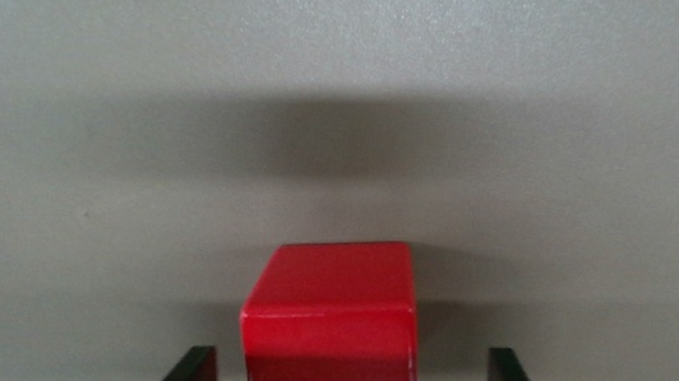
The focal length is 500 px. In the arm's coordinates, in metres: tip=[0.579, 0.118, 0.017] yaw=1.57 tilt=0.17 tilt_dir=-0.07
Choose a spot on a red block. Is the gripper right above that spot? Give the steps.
Red block: pixel (327, 312)
Spot straight below the gripper: (353, 361)
Gap right in the image ≈ -0.004 m
Gap up in the image ≈ 0.034 m
Image right, in the arm's axes = (cos(yaw), sin(yaw)) = (cos(1.57), sin(1.57)) = (0.001, 1.000)
Image up, in the arm's axes = (-sin(yaw), cos(yaw)) = (-1.000, 0.001)
Move = gap right × image right + gap up × image up = -0.004 × (0.001, 1.000) + 0.034 × (-1.000, 0.001) = (-0.034, -0.004) m
Target = tip + move = (0.579, 0.118) + (-0.034, -0.004) = (0.545, 0.114) m
Length of the move = √((-0.034)² + (-0.004)²) = 0.034 m
Lined up (within 0.02 m)? 0.034 ≥ 0.02, so no
